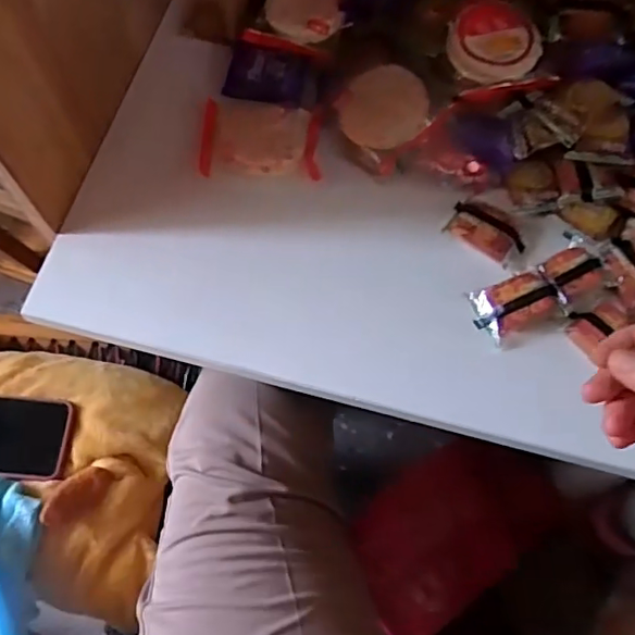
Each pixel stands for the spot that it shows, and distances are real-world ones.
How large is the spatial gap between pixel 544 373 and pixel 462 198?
170 millimetres

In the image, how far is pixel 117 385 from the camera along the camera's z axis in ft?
1.913

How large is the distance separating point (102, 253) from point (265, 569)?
1.032 feet

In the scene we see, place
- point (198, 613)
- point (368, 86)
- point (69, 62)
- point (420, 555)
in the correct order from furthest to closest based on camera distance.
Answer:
point (420, 555) → point (368, 86) → point (69, 62) → point (198, 613)

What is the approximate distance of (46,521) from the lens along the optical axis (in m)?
0.478

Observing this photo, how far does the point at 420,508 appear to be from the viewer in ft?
2.364

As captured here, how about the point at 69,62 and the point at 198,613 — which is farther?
the point at 69,62

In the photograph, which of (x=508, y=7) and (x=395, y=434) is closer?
(x=508, y=7)

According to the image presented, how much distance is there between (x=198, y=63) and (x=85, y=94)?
0.141 metres

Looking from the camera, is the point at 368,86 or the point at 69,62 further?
the point at 368,86

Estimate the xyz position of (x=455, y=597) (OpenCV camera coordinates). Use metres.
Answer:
(0.167, 0.343, 0.749)

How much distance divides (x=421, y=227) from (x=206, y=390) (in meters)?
0.238

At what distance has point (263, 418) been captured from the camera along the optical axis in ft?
1.614

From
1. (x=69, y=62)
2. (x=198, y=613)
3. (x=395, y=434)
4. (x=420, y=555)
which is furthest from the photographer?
(x=395, y=434)

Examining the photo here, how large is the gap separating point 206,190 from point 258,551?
329 millimetres

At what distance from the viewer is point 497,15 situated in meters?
0.592

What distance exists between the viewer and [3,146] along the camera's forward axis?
477 mm

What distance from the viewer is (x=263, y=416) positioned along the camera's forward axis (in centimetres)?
49.2

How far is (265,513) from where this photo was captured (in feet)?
1.483

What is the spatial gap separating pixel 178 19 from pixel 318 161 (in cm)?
25.5

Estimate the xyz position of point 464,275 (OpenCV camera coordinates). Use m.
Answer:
(0.123, -0.034, 0.540)

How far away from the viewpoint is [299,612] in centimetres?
42.4

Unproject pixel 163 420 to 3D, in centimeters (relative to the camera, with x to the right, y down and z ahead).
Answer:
(-14.7, 9.8, 57.5)
